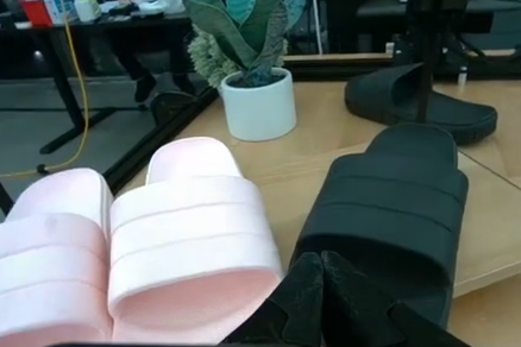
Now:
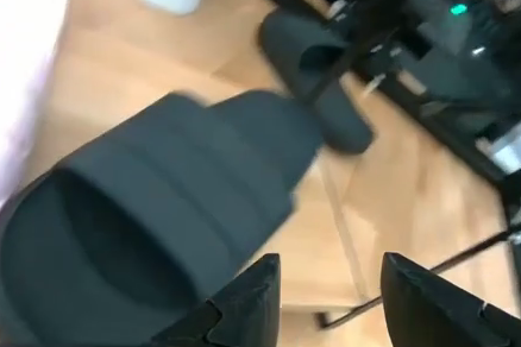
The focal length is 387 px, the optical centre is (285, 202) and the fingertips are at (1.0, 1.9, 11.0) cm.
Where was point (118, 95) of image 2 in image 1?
[293, 197]
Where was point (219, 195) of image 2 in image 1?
[409, 197]
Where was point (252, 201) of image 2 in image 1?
[436, 189]
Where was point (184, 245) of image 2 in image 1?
[409, 237]
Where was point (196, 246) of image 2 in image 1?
[417, 234]
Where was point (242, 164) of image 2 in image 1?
[410, 171]
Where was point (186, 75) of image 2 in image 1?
[323, 159]
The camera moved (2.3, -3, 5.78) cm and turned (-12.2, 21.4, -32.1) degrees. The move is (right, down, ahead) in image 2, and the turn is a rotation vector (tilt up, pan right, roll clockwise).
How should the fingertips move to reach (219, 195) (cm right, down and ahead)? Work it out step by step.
Same point in image 1: (409, 197)
Lens distortion: small
With the camera's turn undone = (409, 197) rotated by (12.2, -21.4, 32.1) degrees = (275, 145)
Shift in x = 275 - 219 = 56 px
Pixels from centre = 275 - 285 = -10 px
Depth = (focal length * move right - pixels from centre * move ahead) / shift = (387 * 2.3 - (-10) * 5.78) / 56 = (890.1 - (-57.8)) / 56 = 947.9 / 56 = 16.9 cm
Right of the camera = (x - centre x) * depth / focal length = (219 - 285) * 16.9 / 387 = -2.9 cm
Down from the camera = (y - centre y) * depth / focal length = (195 - 202) * 16.9 / 387 = -0.3 cm
Offset = (right, down, depth) - fingertips = (-2.9, -0.3, 16.9) - (1.0, 1.9, 11.0) = (-3.9, -2.2, 5.9) cm
Would the fingertips close on that exact spot? no
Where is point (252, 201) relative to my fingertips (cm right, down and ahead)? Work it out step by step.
Same point in image 1: (436, 189)
Lens distortion: small
With the camera's turn undone = (436, 189) rotated by (12.2, -21.4, 32.1) degrees = (299, 152)
Shift in y = 152 - 201 = -49 px
Pixels from centre = 152 - 202 = -50 px
Depth = (focal length * move down - pixels from centre * move ahead) / shift = (387 * (-3) - (-50) * 5.78) / (-49) = (-1161 - (-289)) / (-49) = -872 / (-49) = 17.8 cm
Right of the camera = (x - centre x) * depth / focal length = (252 - 285) * 17.8 / 387 = -1.5 cm
Down from the camera = (y - centre y) * depth / focal length = (201 - 202) * 17.8 / 387 = 0.0 cm
Offset = (right, down, depth) - fingertips = (-1.5, 0.0, 17.8) - (1.0, 1.9, 11.0) = (-2.5, -1.9, 6.8) cm
Would the fingertips close on that exact spot? no
